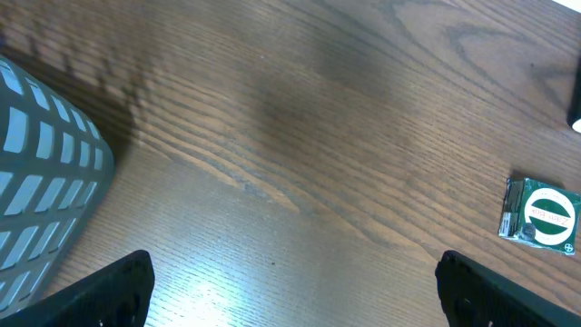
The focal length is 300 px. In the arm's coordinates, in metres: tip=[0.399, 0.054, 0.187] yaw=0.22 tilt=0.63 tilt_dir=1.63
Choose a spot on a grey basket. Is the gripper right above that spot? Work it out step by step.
Grey basket: pixel (57, 171)
Spot straight below the gripper: (266, 231)
Error right in the image ~ -0.137 m
Error up in the image ~ 0.042 m
Image right, in the arm's axes = (cos(yaw), sin(yaw)) = (cos(0.22), sin(0.22)) = (0.976, 0.218)
Image up, in the arm's axes = (-sin(yaw), cos(yaw)) = (-0.218, 0.976)
Move = error right * image right + error up * image up = -0.137 * (0.976, 0.218) + 0.042 * (-0.218, 0.976) = (-0.143, 0.011) m
Goal = tip + move = (0.399, 0.054) + (-0.143, 0.011) = (0.256, 0.065) m
Distance to move = sqrt((-0.143)**2 + 0.011**2) = 0.143 m
Lined up (within 0.02 m)? 0.143 >= 0.02, so no
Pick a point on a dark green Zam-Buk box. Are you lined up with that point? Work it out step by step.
Dark green Zam-Buk box: pixel (541, 210)
Spot straight below the gripper: (266, 231)
Error right in the image ~ 0.274 m
Error up in the image ~ 0.023 m
Image right, in the arm's axes = (cos(yaw), sin(yaw)) = (cos(0.22), sin(0.22)) = (0.976, 0.218)
Image up, in the arm's axes = (-sin(yaw), cos(yaw)) = (-0.218, 0.976)
Move = error right * image right + error up * image up = 0.274 * (0.976, 0.218) + 0.023 * (-0.218, 0.976) = (0.262, 0.082) m
Goal = tip + move = (0.399, 0.054) + (0.262, 0.082) = (0.661, 0.136) m
Distance to move = sqrt(0.262**2 + 0.082**2) = 0.275 m
Lined up (within 0.02 m)? 0.275 >= 0.02, so no
